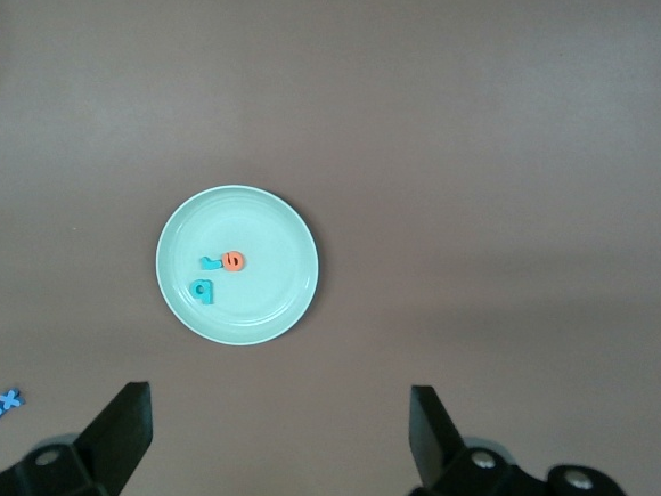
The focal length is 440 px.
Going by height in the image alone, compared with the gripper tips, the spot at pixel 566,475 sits lower.
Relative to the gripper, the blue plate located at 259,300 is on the left.
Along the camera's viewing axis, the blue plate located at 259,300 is 56.0 centimeters out.
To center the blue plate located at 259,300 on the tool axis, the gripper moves 5.5 centimeters to the left and 6.9 centimeters down.
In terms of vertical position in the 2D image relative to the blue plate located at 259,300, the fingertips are further down.
